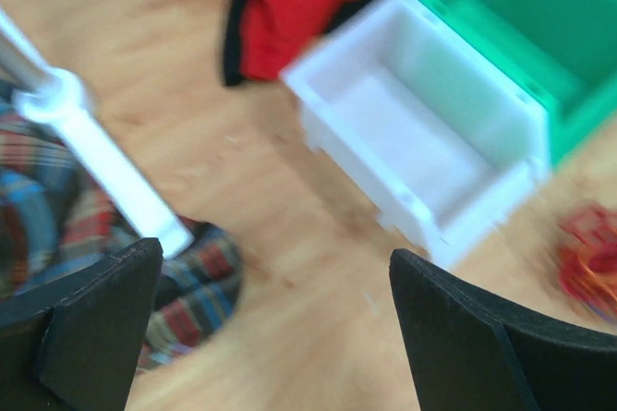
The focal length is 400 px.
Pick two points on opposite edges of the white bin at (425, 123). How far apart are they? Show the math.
Actual size ≈ 19.1 cm
Opposite edges: (336, 31), (508, 215)
Size in pixels = √((508 - 336)² + (215 - 31)²) = 252 px
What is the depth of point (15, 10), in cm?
41.3
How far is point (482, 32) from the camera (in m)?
0.38
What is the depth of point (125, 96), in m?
0.38
